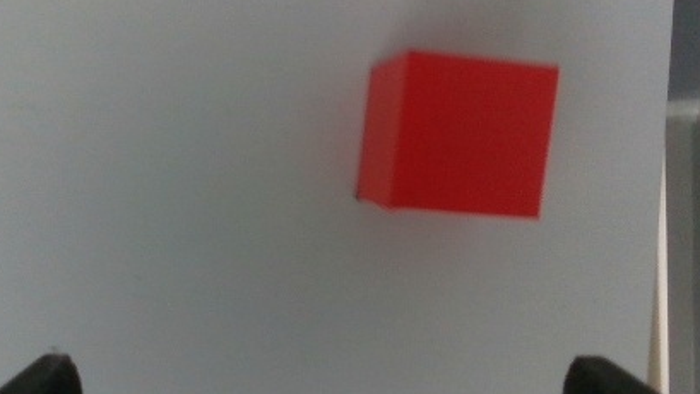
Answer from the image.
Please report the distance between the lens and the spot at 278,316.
28.6 cm
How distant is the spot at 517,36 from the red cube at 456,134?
7.3 cm
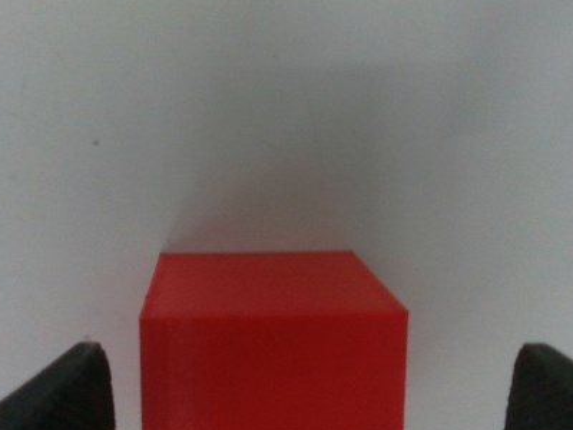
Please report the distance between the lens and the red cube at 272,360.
12.0 cm
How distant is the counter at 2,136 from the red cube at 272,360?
8.6 cm
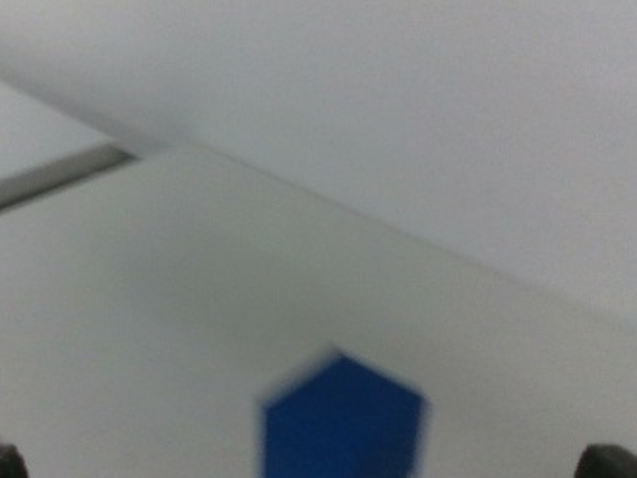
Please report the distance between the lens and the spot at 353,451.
32.4 cm
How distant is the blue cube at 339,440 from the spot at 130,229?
43.5 cm
